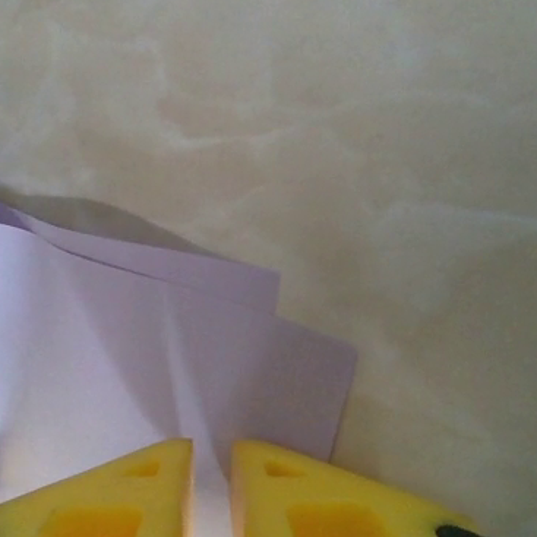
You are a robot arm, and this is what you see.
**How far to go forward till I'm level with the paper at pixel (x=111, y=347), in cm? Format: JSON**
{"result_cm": 1.8}

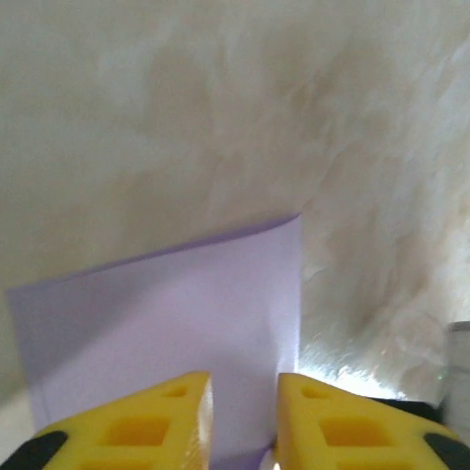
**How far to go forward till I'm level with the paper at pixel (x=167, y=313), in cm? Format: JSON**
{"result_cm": 2.8}

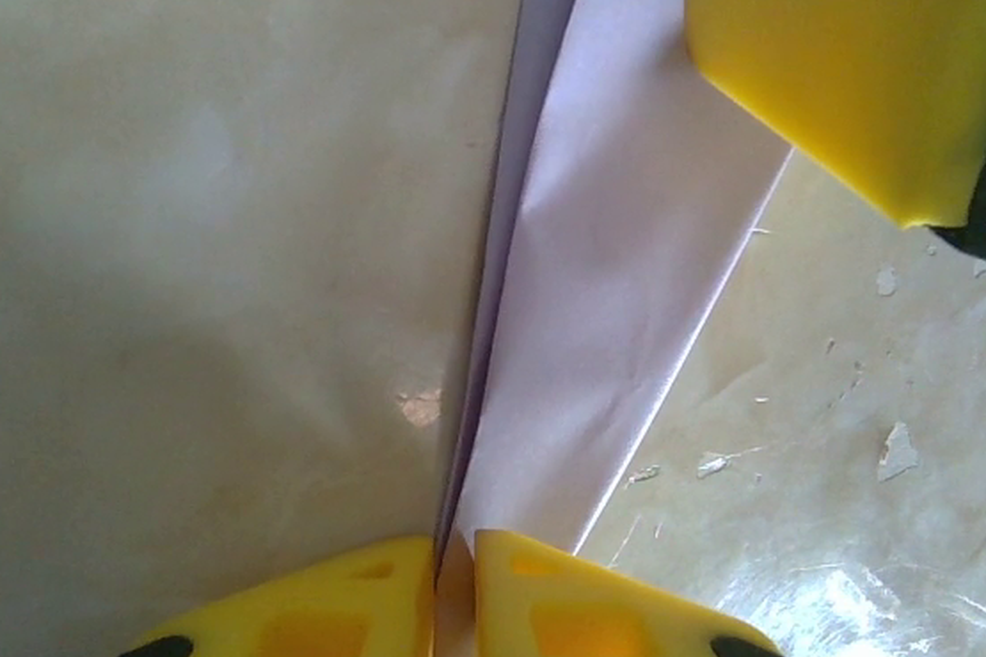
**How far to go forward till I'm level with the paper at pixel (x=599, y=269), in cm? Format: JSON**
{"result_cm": 2.1}

